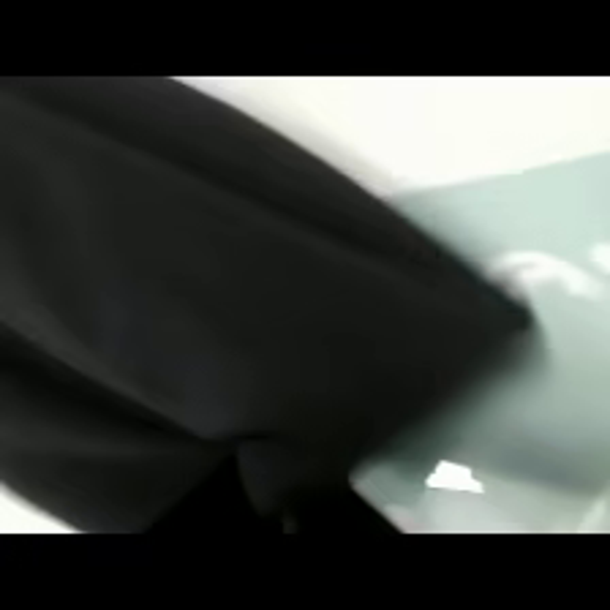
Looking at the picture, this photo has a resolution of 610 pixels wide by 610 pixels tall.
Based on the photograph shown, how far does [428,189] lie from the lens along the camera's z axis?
0.133 m
